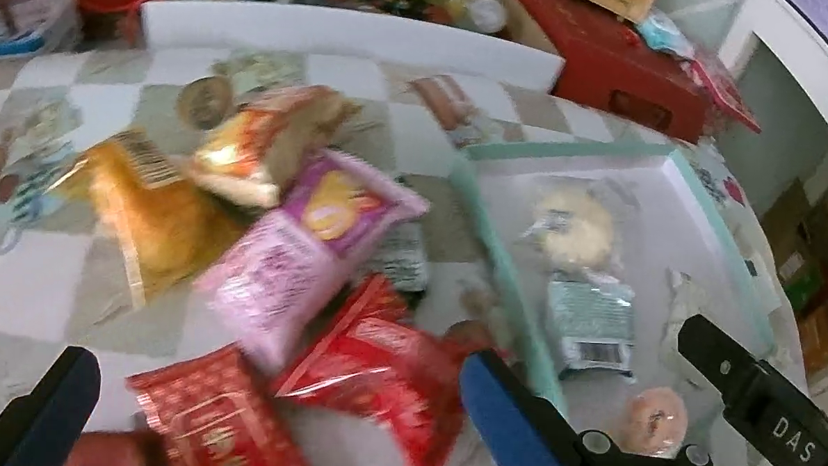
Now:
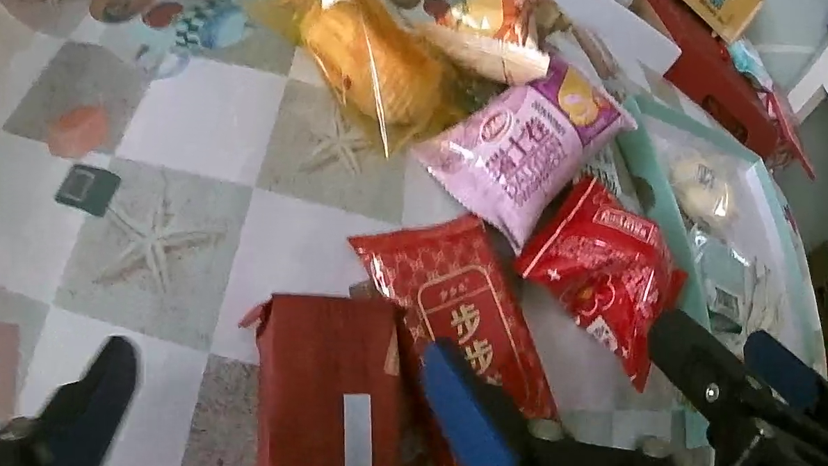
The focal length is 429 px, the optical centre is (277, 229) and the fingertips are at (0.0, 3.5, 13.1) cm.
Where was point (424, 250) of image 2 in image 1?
[183, 383]
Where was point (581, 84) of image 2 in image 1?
[339, 189]
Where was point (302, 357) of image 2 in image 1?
out of view
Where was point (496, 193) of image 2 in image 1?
[247, 324]
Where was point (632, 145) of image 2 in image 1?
[468, 204]
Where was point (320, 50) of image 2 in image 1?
[107, 210]
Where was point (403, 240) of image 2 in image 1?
[166, 377]
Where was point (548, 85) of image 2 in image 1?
[298, 203]
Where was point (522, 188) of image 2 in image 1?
[268, 317]
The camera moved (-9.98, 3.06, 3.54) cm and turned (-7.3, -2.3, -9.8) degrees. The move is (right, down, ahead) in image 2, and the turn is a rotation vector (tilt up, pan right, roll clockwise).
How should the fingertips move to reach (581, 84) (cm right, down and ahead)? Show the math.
Same point in image 1: (339, 189)
Lens distortion: too large to triangulate
Depth by eye: about 15.4 cm
Right of the camera: about 14.1 cm
Down from the camera: about -6.8 cm
From the fingertips = (right, down, depth) - fingertips = (14.1, -6.8, 15.4) - (0.0, 3.5, 13.1) = (14.1, -10.3, 2.3) cm
Between the fingers? no
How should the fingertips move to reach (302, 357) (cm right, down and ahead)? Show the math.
Same point in image 1: out of view, so can't triangulate
Depth by eye: about 11.9 cm
Right of the camera = (x - centre x) * depth / focal length = (302 - 277) * 11.9 / 429 = 0.7 cm
Down from the camera = (y - centre y) * depth / focal length = (357 - 229) * 11.9 / 429 = 3.6 cm
From the fingertips = (right, down, depth) - fingertips = (0.7, 3.6, 11.9) - (0.0, 3.5, 13.1) = (0.7, 0.1, -1.2) cm
Between the fingers? yes
